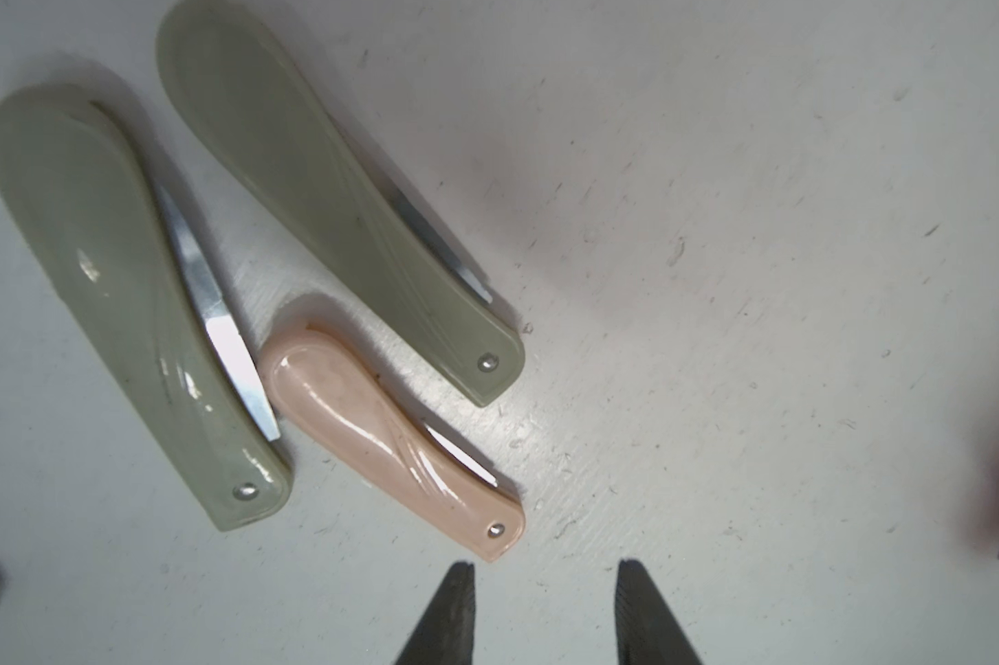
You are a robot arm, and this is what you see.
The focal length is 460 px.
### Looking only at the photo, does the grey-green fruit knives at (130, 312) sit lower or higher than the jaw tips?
higher

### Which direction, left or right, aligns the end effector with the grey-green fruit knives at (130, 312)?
left

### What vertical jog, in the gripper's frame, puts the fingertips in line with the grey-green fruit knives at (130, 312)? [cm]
4.2 up

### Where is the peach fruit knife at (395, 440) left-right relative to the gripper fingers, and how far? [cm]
3.2 to the left

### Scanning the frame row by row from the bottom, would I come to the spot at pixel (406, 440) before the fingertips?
no

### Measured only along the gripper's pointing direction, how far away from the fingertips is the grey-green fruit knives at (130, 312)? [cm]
2.4

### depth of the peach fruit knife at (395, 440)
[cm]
13.0

